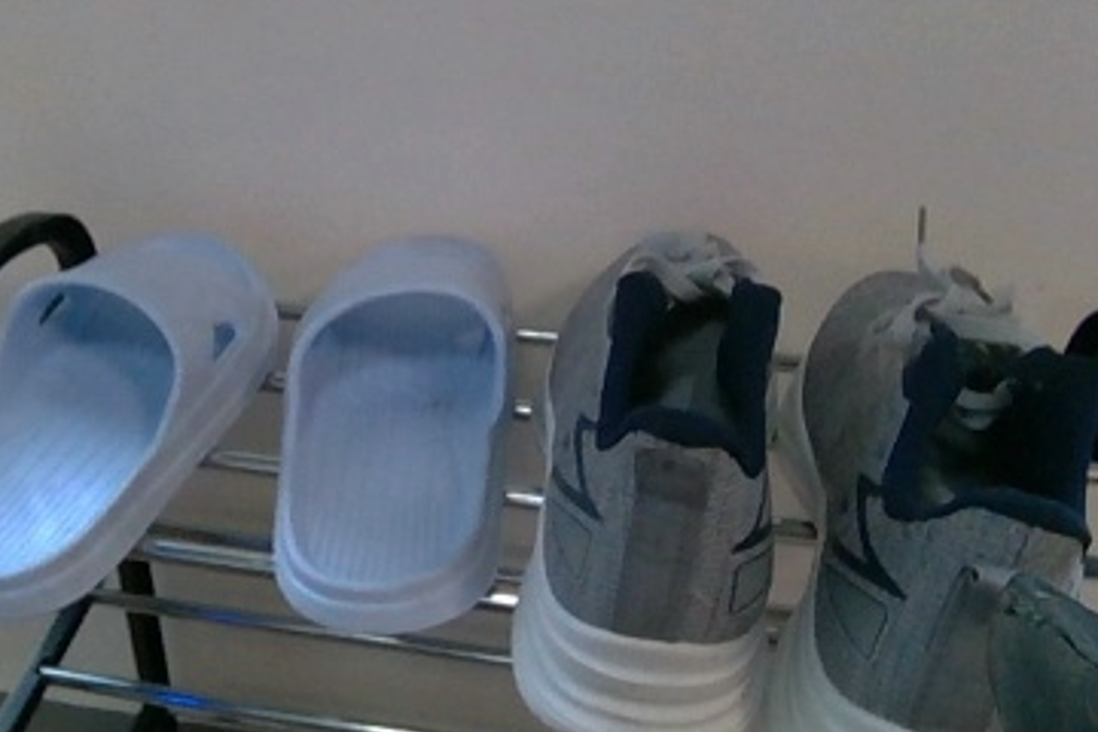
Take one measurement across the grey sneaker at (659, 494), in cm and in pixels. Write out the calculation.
Real span ≈ 7.1 cm
Endpoints: (546, 486), (768, 502)
Span in pixels = √((768 − 546)² + (502 − 486)²) = 223 px
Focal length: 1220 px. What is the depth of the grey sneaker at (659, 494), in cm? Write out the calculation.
Distance from the camera = focal length × real span ÷ span in pixels = 1220 × 7.1 ÷ 223 = 38.8 cm
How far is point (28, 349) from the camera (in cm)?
48.3
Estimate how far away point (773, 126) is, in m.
0.56
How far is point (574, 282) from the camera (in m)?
0.62
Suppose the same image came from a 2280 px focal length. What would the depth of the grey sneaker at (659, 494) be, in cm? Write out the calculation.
Distance from the camera = focal length × real span ÷ span in pixels = 2280 × 7.1 ÷ 223 = 72.6 cm
